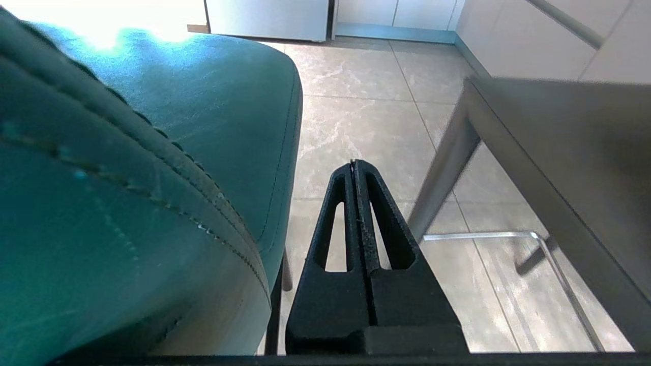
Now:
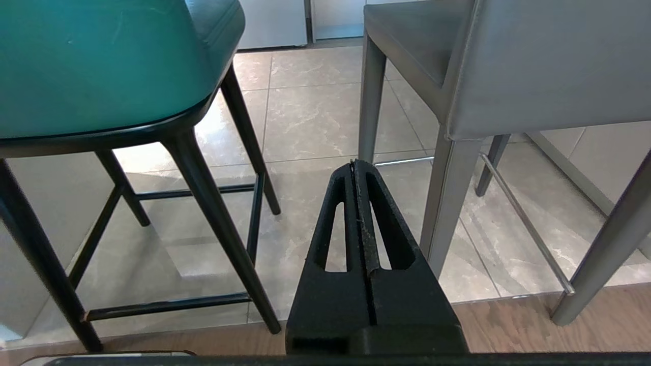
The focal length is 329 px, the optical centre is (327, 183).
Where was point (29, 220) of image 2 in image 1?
out of view
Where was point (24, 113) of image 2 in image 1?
out of view
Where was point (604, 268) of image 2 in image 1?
out of view
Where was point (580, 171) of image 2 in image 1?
out of view
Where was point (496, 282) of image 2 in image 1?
out of view
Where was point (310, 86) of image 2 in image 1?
[328, 97]
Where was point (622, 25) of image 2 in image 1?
out of view
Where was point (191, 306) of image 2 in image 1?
out of view
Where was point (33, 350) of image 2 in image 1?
out of view
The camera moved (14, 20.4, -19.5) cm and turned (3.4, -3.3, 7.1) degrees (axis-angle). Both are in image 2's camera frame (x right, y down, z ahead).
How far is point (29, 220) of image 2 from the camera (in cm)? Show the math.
In image 1: out of view, so can't triangulate
Estimated depth ≈ 53.8 cm
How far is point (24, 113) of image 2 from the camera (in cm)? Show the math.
In image 1: out of view, so can't triangulate
Estimated depth ≈ 34.8 cm
